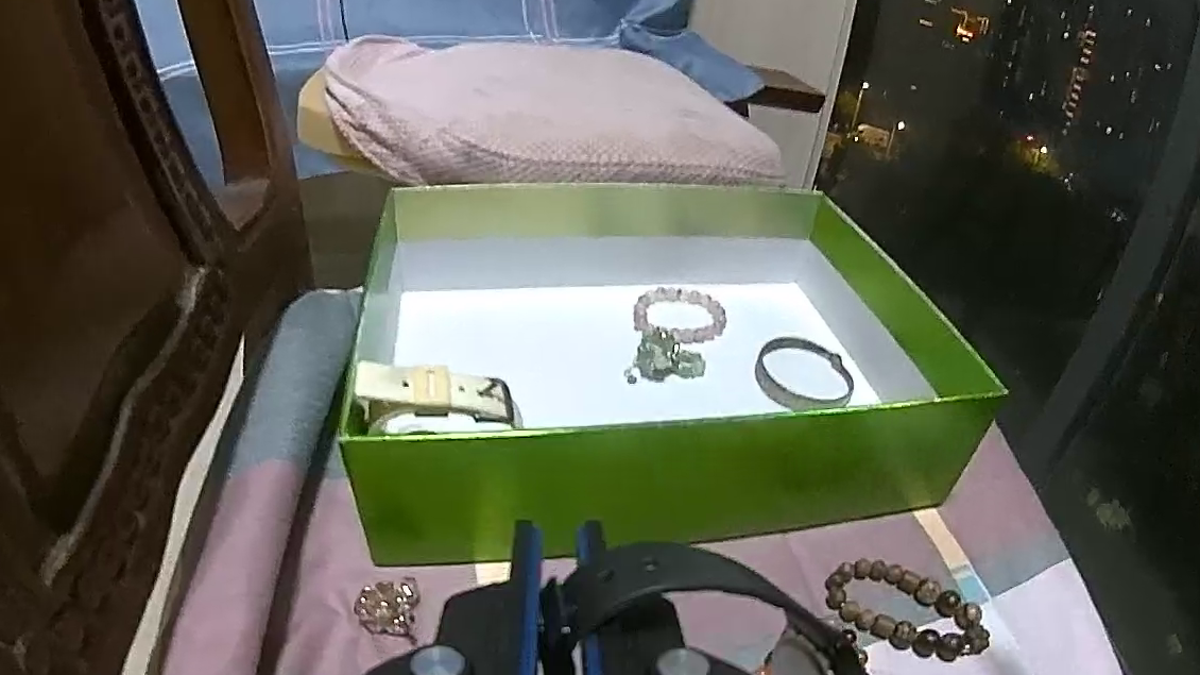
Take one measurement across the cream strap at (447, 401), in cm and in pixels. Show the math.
Physical span ≈ 6.0 cm
Endpoints: (355, 396), (514, 406)
Span in pixels = sqrt((514 - 355)^2 + (406 - 396)^2) = 159 px
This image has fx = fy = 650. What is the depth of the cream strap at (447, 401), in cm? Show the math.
Distance from the camera = focal length * physical span / span in pixels = 650 * 6.0 / 159 = 24.5 cm
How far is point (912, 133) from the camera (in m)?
0.993
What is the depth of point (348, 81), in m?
0.464
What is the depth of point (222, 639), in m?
0.176
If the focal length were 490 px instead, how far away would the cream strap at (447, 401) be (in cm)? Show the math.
Distance from the camera = focal length * physical span / span in pixels = 490 * 6.0 / 159 = 18.5 cm
